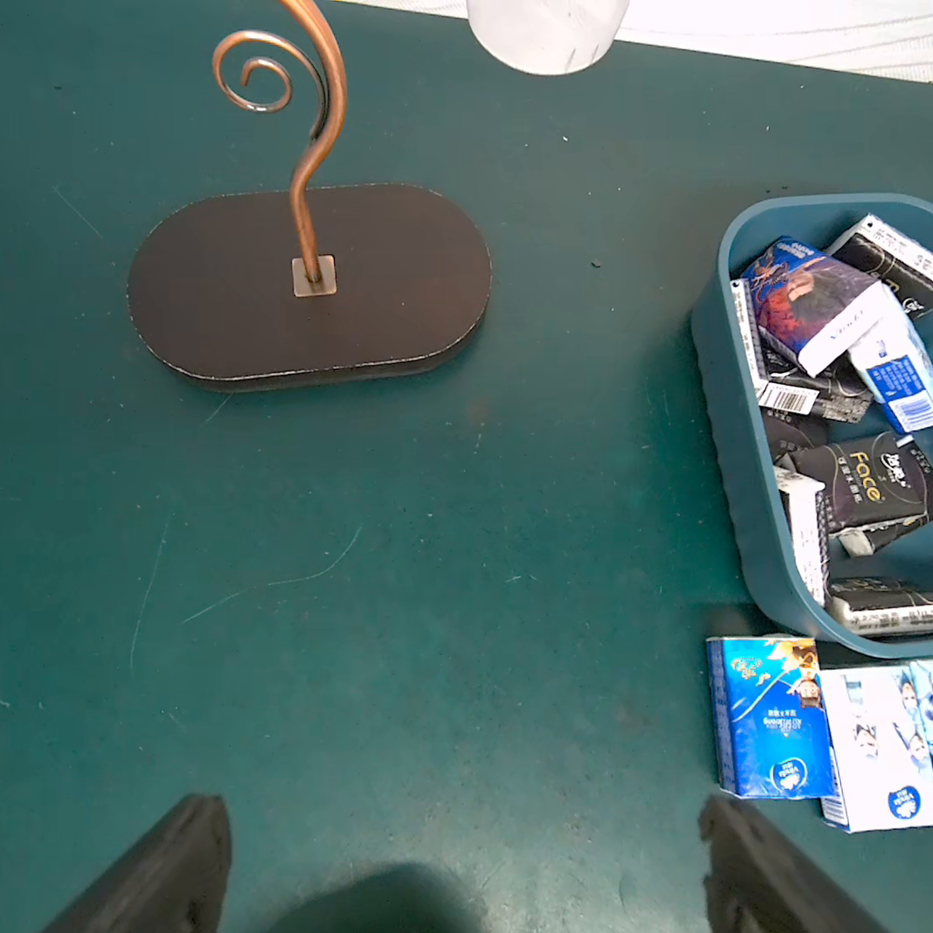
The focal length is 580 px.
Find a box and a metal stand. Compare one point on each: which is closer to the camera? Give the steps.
Box: pixel (766, 696), depth ≈ 30.0 cm
Metal stand: pixel (263, 305), depth ≈ 34.6 cm
Compare the depths: 30.0 < 34.6
Closer: box
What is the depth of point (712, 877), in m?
0.093
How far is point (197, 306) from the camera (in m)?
0.343
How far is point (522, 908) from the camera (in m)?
0.294
